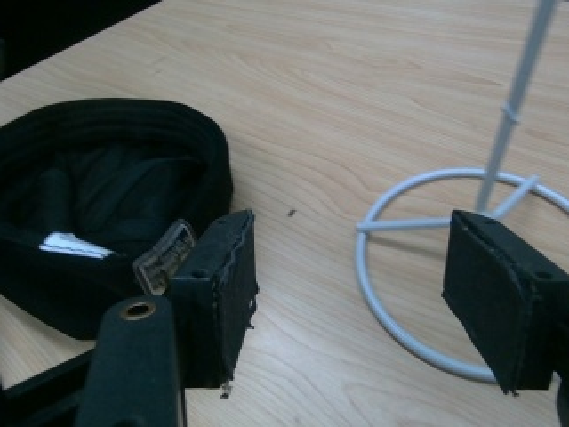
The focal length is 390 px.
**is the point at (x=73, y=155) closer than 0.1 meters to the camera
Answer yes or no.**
No.

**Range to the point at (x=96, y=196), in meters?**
~0.285 meters.

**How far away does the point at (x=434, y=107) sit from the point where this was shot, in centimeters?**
~30.1 centimeters.

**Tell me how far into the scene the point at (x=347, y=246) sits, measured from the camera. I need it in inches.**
~8.9 inches.

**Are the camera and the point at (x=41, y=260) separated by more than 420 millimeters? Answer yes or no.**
No.

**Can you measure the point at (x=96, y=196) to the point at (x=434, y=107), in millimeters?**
~264 millimeters.

